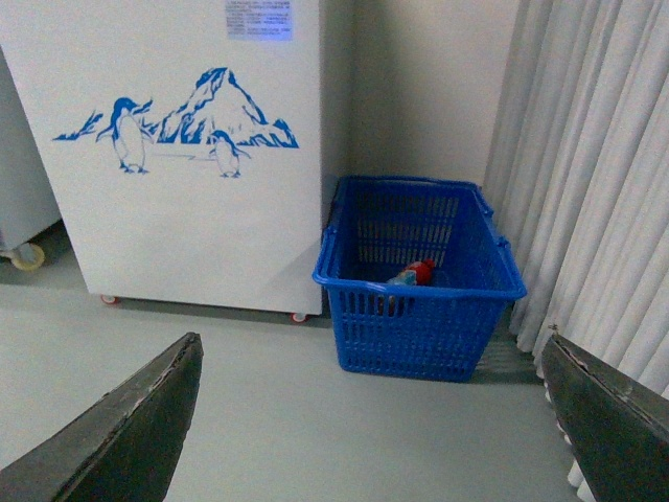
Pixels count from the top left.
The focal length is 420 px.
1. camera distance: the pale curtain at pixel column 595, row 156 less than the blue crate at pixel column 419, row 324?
yes
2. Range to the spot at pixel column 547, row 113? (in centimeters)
It's 82.0 centimeters away.
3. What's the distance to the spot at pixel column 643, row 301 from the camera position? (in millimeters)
522 millimeters from the camera.
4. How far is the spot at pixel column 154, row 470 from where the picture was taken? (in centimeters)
8.0 centimeters, roughly.
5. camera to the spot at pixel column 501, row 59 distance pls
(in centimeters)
Around 86.2 centimeters.
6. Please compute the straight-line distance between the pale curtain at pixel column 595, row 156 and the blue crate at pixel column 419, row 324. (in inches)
Best guess: 14.9 inches.
